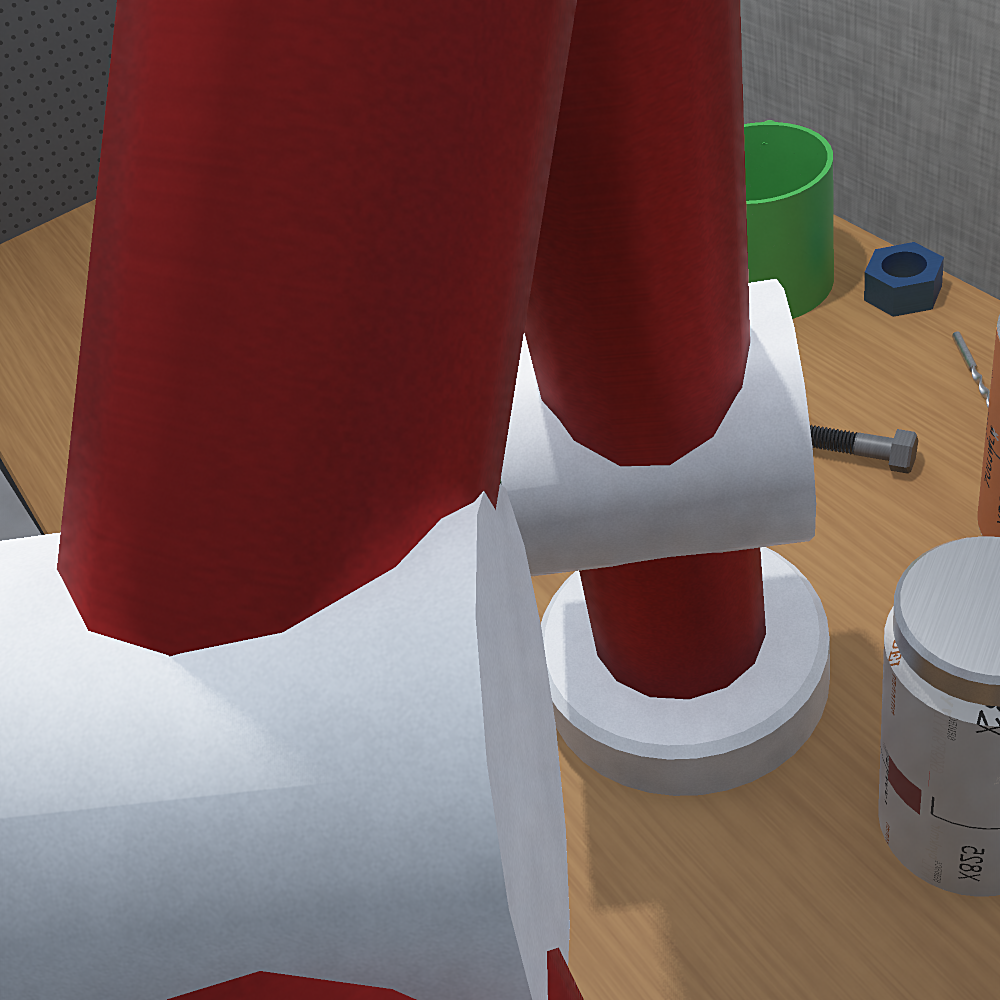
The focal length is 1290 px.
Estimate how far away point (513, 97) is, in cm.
19.7
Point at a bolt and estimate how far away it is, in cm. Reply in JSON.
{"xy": [870, 445], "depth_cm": 64.4}
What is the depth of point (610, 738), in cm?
52.7
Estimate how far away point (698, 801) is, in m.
0.537
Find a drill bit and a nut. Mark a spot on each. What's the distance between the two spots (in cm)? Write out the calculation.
Drill bit: at (971, 365), depth ≈ 68.4 cm
Nut: at (903, 279), depth ≈ 72.0 cm
Offset in the image plane ≈ 5.7 cm
Depth offset = 72.0 - 68.4 = 3.6 cm
Total distance = √(offset in the image plane² + depth offset²) = √(5.7² + 3.6²) = 6.7 cm
